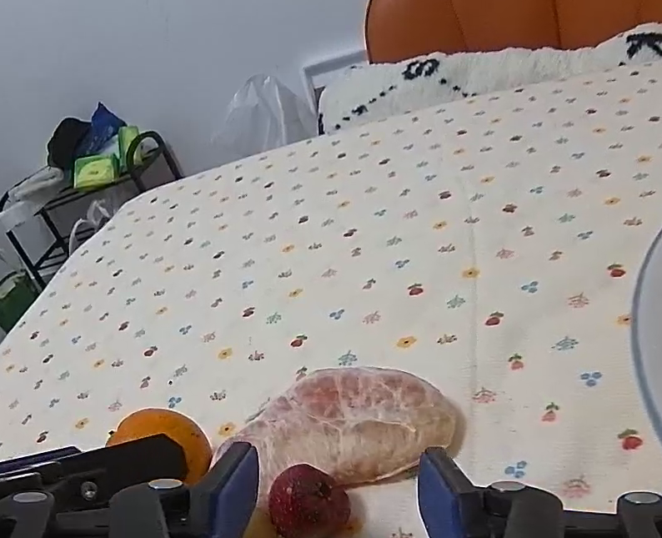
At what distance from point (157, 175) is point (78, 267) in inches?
59.15

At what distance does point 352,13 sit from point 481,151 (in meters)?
1.391

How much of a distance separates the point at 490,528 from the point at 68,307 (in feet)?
1.237

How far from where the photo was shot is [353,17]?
5.315ft

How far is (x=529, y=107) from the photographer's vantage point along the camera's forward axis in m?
0.409

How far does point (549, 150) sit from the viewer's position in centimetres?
34.6

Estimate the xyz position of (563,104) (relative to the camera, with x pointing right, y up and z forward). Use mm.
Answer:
(158, 114, 396)

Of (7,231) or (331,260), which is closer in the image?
(331,260)

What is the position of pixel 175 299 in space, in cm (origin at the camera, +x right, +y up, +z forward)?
(-9.2, -1.7, 36.0)

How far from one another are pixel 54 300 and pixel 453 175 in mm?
294

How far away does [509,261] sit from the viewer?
271mm

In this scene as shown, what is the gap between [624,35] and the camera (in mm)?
582

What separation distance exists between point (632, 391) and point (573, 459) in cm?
3.3

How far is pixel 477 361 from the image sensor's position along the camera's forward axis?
0.747 feet

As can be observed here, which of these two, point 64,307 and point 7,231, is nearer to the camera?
point 64,307

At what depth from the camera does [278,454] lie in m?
0.203

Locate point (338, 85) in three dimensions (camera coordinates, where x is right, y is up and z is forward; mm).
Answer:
(9, 246, 812)

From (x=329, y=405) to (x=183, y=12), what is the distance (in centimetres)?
172.7

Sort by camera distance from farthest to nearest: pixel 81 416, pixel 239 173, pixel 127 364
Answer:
pixel 239 173 → pixel 127 364 → pixel 81 416

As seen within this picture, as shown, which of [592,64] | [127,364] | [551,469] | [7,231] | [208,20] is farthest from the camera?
[7,231]

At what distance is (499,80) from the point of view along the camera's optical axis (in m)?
0.668

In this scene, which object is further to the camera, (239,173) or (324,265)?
(239,173)

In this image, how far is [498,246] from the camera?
28.6 cm
